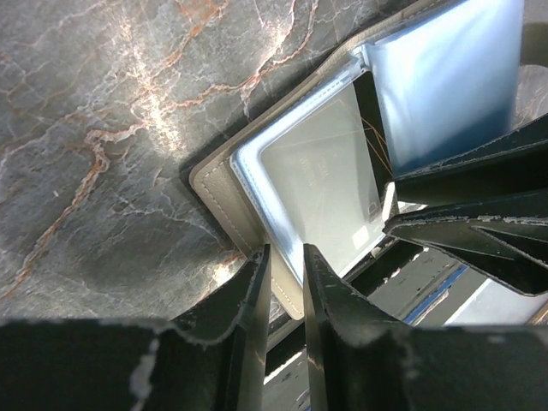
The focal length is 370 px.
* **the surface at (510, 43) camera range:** 15.1 cm
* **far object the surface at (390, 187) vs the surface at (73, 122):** the surface at (390, 187)
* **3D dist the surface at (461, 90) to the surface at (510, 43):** 2.6 cm
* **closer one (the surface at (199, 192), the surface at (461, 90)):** the surface at (199, 192)
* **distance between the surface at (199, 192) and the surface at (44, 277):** 5.1 cm
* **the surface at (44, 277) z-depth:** 10.7 cm
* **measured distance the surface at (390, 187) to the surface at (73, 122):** 13.0 cm
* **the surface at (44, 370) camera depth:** 3.2 cm
